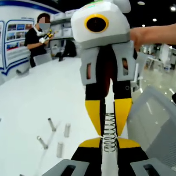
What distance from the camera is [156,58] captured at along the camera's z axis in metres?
4.139

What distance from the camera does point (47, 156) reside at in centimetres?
19.9

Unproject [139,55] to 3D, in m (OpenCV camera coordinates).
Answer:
(0.685, -0.461, 1.094)

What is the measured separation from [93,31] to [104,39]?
0.069ft

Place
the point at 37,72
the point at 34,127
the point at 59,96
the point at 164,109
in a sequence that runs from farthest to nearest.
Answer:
the point at 37,72 > the point at 59,96 > the point at 34,127 > the point at 164,109

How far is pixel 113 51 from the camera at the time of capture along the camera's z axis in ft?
0.393

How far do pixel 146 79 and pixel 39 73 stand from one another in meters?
3.608

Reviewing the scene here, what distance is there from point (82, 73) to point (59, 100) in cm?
37.0

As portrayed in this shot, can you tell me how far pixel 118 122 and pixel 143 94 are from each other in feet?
0.958

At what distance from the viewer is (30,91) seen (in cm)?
54.3

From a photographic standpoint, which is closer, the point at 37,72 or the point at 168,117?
the point at 168,117

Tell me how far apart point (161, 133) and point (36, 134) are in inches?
15.96

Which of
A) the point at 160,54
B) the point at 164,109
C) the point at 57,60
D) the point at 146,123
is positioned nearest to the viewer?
the point at 164,109

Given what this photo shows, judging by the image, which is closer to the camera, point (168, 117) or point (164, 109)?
point (168, 117)

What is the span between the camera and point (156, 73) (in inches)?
144.09

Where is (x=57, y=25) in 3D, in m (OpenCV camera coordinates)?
(-1.127, -2.051, 2.464)

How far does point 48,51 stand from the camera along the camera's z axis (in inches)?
94.63

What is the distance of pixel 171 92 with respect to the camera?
2.311 m

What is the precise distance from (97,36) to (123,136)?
0.295 meters

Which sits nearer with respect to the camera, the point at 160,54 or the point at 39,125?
the point at 39,125

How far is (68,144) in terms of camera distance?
24.6cm

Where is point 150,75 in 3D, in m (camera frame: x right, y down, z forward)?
(2.784, -0.611, 3.490)

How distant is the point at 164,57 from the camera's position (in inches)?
153.94
